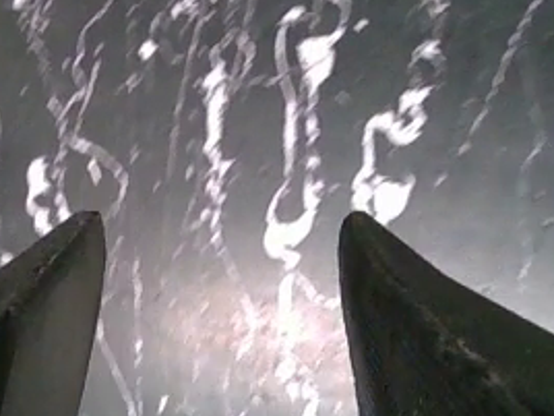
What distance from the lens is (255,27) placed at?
0.328 metres

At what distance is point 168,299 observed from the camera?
0.376 m

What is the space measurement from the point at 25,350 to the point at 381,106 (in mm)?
239

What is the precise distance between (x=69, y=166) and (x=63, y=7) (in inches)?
2.98

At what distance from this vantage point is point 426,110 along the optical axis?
1.007ft

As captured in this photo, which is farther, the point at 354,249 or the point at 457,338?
the point at 354,249

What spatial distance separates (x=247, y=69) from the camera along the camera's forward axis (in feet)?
1.097

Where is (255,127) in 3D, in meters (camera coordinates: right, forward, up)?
(-0.009, 0.338, 0.034)

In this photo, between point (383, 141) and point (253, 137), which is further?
point (253, 137)

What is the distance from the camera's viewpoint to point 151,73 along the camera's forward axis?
354 millimetres

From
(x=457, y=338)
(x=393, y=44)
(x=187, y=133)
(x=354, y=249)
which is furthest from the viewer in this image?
(x=187, y=133)

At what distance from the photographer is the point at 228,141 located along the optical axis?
34.5 centimetres

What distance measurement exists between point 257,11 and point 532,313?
0.516 feet

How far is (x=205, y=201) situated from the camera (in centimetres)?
35.7

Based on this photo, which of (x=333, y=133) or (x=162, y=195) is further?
(x=162, y=195)

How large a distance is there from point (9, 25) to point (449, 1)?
0.213 meters

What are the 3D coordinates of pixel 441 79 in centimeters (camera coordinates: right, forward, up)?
(6.1, 30.2, 4.8)

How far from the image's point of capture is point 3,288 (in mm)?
101

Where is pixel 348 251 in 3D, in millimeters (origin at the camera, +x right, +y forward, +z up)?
(12, 138, -7)

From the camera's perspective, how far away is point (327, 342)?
347 mm

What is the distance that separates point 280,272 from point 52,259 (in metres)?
0.239

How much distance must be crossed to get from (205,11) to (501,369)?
280mm

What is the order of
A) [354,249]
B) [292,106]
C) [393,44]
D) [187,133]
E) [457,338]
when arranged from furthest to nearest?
[187,133], [292,106], [393,44], [354,249], [457,338]
